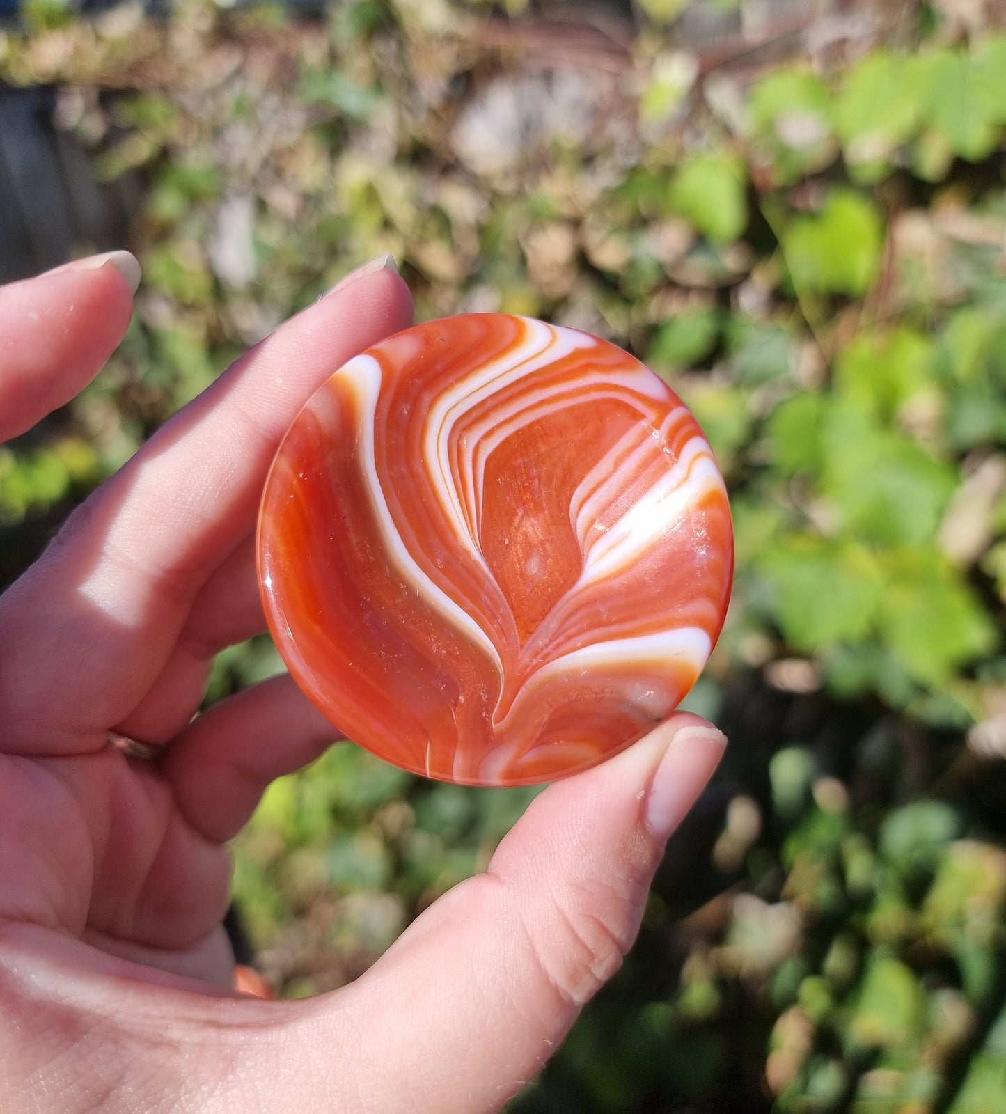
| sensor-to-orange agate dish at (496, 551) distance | 0.162 m |
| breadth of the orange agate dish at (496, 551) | 0.055 m |
